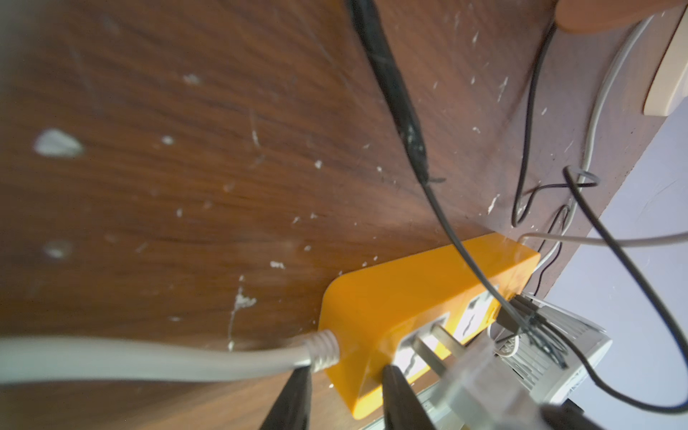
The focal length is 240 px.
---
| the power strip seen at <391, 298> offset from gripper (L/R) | right by 19 mm |
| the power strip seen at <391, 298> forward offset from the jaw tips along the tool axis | 12 mm |
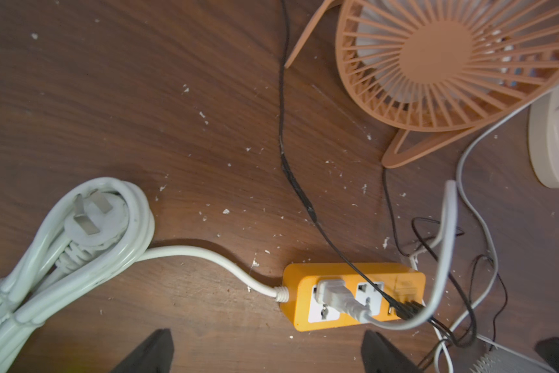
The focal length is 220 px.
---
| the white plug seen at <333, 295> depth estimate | 180 mm |
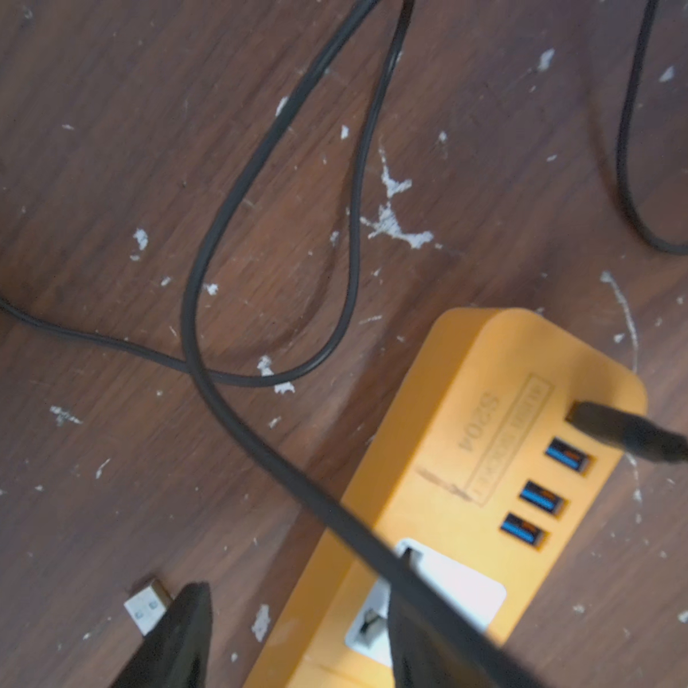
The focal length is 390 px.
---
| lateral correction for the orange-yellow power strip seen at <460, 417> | right |
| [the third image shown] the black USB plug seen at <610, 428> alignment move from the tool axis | right by 75 mm, up by 33 mm |
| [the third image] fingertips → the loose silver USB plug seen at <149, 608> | 69 mm |
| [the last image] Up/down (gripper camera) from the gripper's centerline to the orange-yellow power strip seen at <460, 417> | up |
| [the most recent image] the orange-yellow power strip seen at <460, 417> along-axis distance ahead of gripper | 25 mm |
